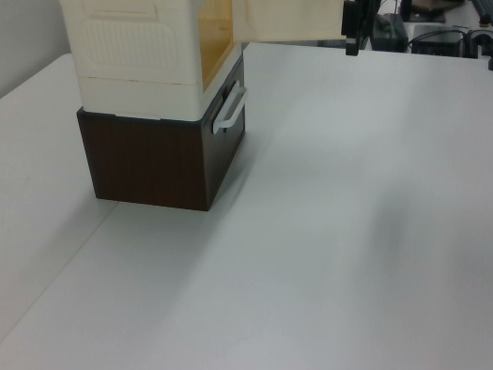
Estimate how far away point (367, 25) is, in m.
1.077
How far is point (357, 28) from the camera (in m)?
0.973
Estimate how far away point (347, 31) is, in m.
0.982
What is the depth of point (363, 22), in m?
0.990
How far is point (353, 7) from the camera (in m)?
0.955
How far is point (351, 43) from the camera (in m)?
1.007
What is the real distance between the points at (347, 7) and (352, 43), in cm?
7.0
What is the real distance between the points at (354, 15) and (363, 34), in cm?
13.8
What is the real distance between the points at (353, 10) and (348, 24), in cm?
4.2
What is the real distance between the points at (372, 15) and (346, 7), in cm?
12.9
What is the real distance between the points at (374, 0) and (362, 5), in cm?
5.0
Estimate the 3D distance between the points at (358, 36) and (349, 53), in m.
0.040
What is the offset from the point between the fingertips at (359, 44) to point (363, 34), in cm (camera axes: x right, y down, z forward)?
1.6, -2.8, 3.0
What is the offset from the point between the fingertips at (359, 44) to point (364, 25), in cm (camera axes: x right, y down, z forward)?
1.5, -4.1, 1.9
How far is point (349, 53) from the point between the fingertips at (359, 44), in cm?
4.9
